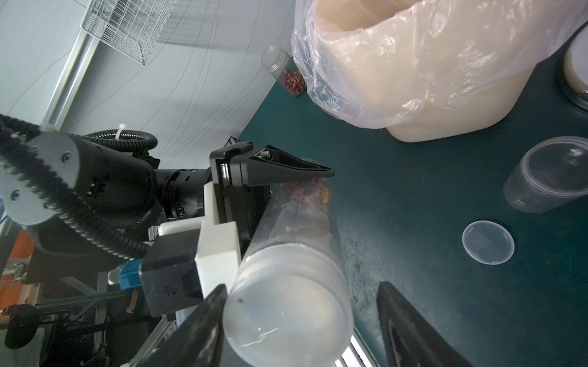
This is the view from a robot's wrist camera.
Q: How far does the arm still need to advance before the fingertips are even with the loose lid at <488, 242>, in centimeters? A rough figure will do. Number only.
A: 16
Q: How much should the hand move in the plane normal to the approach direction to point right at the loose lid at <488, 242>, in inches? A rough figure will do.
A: right by 10, then down by 5
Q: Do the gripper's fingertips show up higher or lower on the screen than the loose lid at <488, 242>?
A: lower
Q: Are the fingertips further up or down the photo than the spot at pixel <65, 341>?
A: up
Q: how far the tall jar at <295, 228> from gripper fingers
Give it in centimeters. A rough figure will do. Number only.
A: 3
